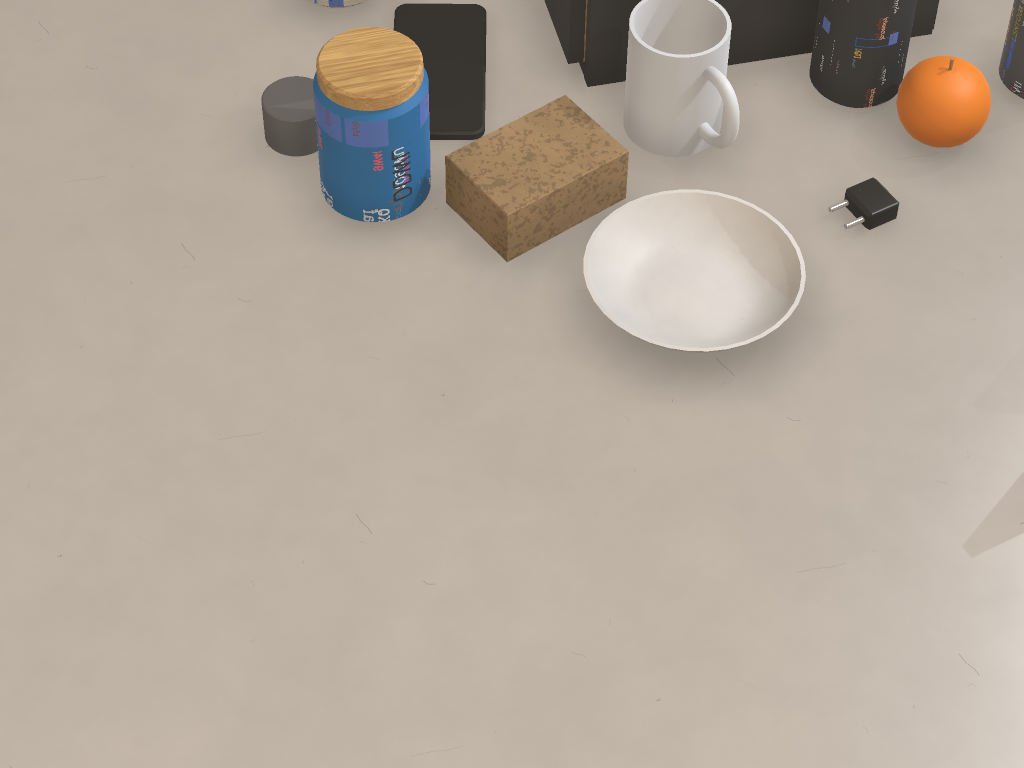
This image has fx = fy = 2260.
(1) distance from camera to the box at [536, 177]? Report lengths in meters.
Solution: I'd estimate 1.56 m.
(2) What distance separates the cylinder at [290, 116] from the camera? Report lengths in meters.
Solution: The cylinder at [290, 116] sits about 1.62 m away.
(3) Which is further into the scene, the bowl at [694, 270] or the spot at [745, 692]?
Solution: The bowl at [694, 270] is deeper.
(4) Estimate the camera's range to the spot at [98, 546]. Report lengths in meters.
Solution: Approximately 1.42 m.
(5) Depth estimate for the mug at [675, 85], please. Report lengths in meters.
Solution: I'd estimate 1.59 m.
